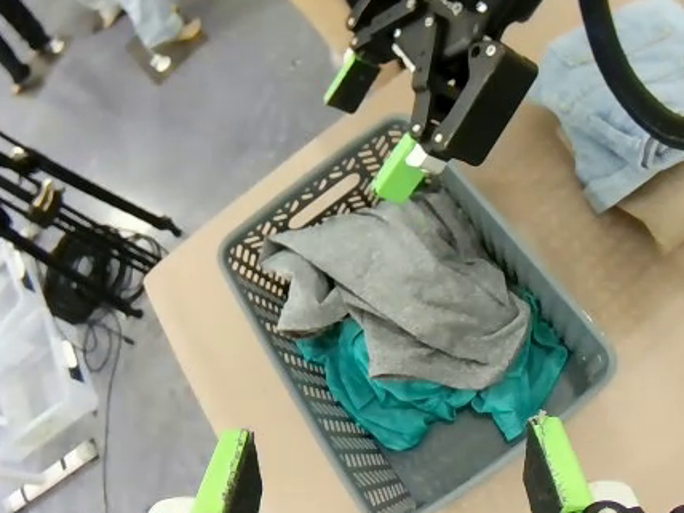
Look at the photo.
Of the surface at (393,32) and the surface at (245,275), which has the smaller depth?
Answer:
the surface at (393,32)
How far does the surface at (393,32) sit from the surface at (670,425)? Don't use digits.
Answer:
four hundred twenty-two millimetres
Pick the nearer of the surface at (670,425) and the surface at (165,107).
Answer:
the surface at (670,425)
